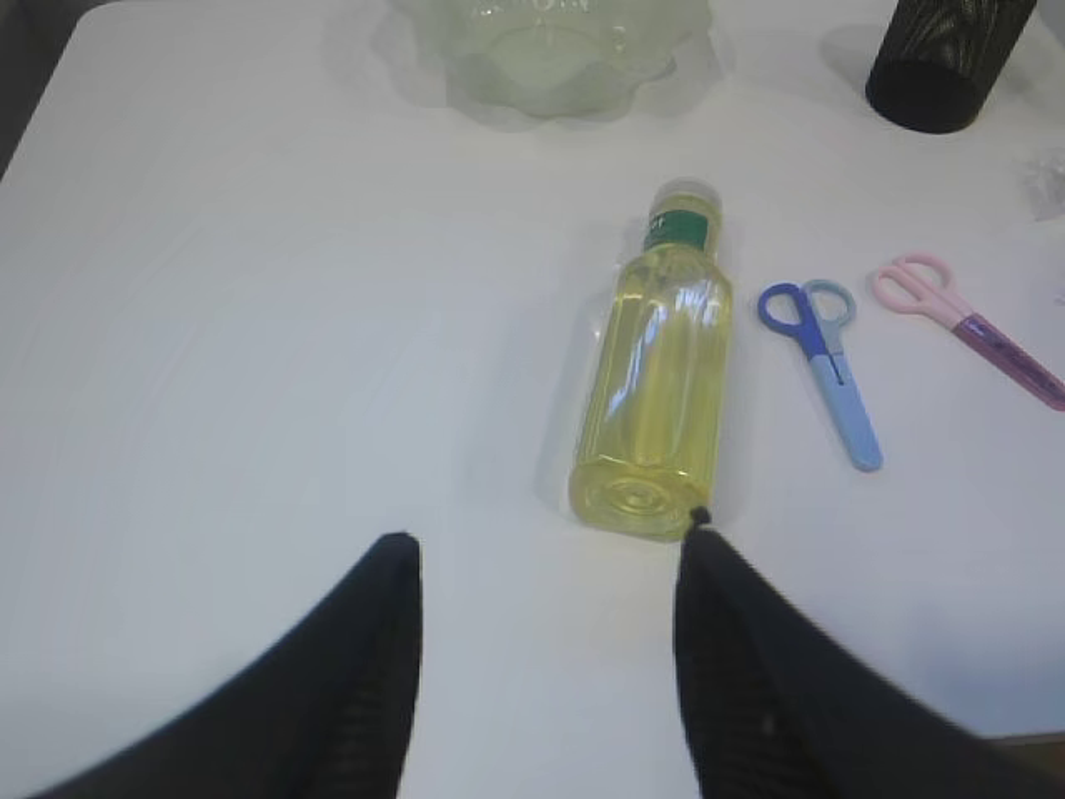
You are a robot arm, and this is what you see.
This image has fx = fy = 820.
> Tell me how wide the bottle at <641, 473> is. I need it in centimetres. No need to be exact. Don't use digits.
Six centimetres
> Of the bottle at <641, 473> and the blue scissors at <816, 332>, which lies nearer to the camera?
The bottle
